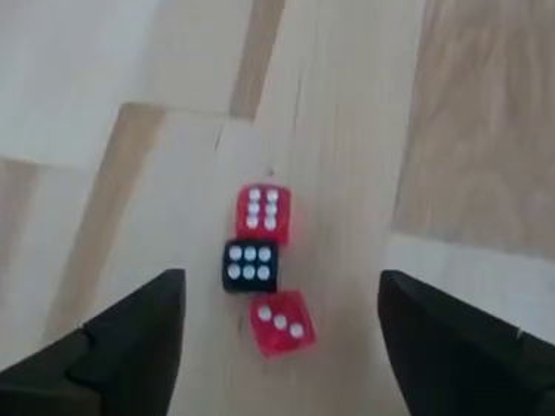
Up or down from the gripper's aim in the wrist cam: how far to the red die @ (284, 332) (centimetres)?
down: 1.2 cm
Measure the sideways offset of the tiny dice @ (252, 255) from the jaws. Use centimetres.
left: 0.8 cm
How far must I push the gripper forward so the fingertips line up with the tiny dice @ (252, 255) (centimetres)?
1.2 cm
